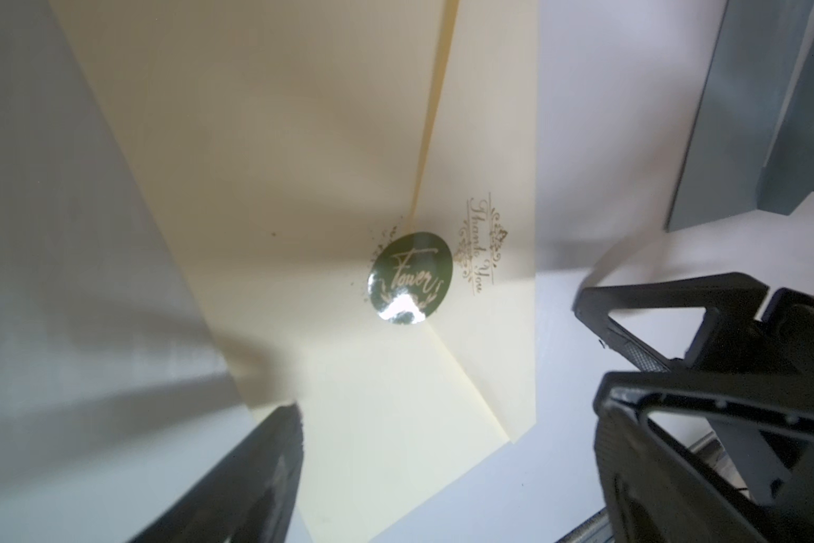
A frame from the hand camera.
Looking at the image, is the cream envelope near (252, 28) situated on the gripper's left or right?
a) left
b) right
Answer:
a
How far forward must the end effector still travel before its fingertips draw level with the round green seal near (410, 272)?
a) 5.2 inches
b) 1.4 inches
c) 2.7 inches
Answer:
b
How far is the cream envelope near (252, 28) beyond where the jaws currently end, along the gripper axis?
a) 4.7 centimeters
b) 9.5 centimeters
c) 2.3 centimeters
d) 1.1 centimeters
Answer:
c
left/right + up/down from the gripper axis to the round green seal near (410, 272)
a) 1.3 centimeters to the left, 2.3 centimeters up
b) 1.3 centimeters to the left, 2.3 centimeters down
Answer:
a
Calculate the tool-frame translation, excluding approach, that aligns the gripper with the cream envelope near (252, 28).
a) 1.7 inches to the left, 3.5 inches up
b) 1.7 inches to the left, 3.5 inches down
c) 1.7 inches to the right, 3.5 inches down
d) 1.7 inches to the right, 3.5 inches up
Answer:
a
